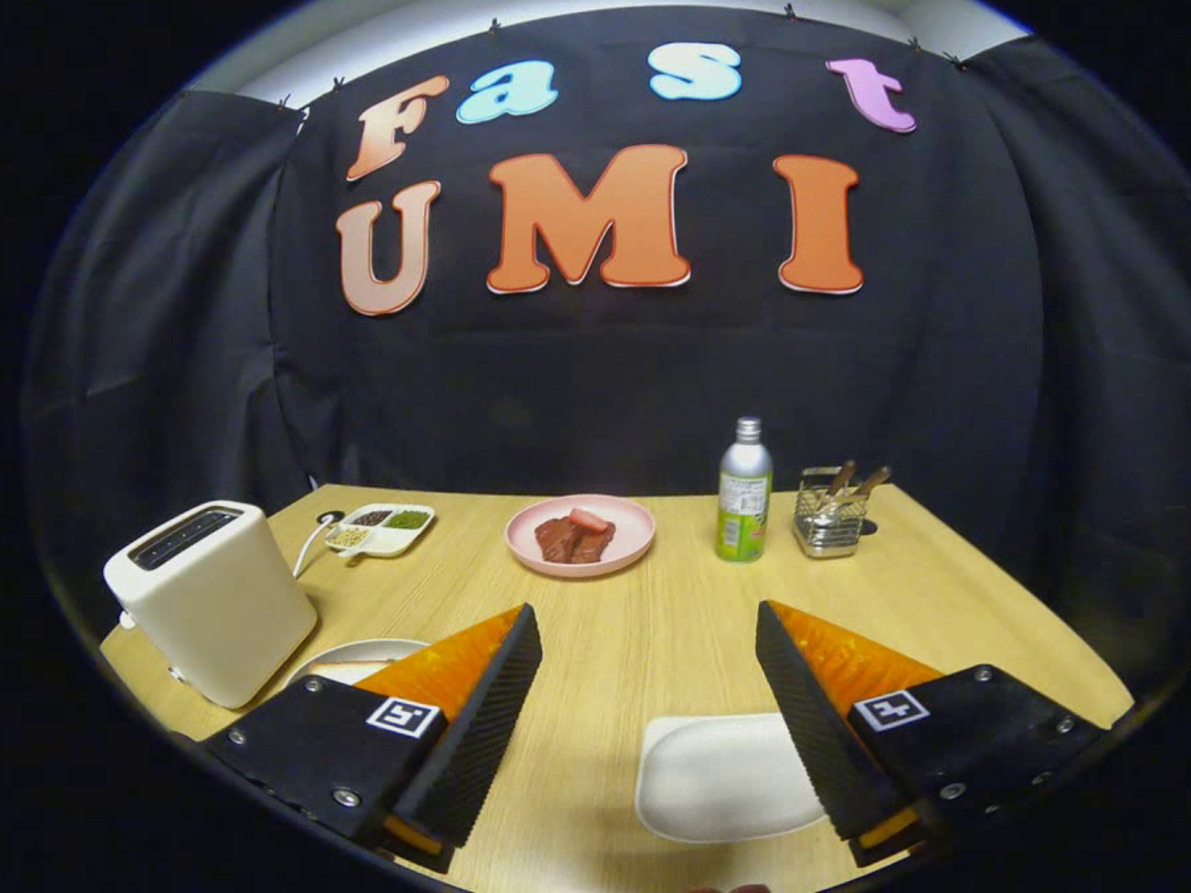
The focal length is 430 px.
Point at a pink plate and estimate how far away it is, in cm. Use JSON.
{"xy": [620, 511], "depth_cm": 62.8}
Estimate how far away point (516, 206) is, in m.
0.665
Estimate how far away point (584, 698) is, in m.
0.295
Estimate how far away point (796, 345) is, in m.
0.706
